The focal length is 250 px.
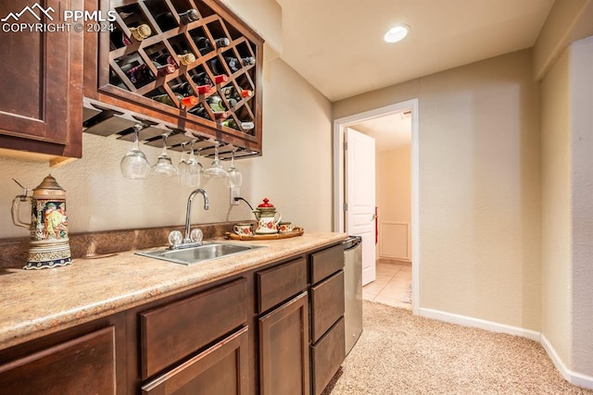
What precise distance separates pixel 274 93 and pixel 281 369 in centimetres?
200

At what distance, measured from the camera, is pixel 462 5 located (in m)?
1.63

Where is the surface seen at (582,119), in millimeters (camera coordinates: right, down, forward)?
(1726, -470, 1521)

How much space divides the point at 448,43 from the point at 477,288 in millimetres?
2091

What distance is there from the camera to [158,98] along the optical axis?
1.05 meters

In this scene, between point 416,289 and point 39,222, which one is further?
point 416,289

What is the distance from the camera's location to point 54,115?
717 mm

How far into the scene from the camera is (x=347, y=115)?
3051 mm

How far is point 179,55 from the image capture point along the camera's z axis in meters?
1.07

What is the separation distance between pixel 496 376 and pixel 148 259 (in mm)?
2147

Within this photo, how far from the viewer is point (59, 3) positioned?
73 cm

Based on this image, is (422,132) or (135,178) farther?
(422,132)

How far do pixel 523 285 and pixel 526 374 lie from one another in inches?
28.2

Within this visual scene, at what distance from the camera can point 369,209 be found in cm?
359

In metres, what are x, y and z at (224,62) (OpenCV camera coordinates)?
(-0.36, -0.68, 1.27)

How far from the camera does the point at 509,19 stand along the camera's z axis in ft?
5.79

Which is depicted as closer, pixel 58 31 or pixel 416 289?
pixel 58 31

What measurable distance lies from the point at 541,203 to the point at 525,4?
1427 millimetres

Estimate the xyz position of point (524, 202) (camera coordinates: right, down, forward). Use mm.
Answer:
(1873, 38, 2066)

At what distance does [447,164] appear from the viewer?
2.39 metres

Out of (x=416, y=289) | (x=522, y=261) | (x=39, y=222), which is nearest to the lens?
(x=39, y=222)

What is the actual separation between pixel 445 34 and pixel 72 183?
8.33 feet

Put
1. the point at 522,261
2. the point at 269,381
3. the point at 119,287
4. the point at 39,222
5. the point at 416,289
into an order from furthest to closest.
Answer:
the point at 416,289
the point at 522,261
the point at 269,381
the point at 39,222
the point at 119,287
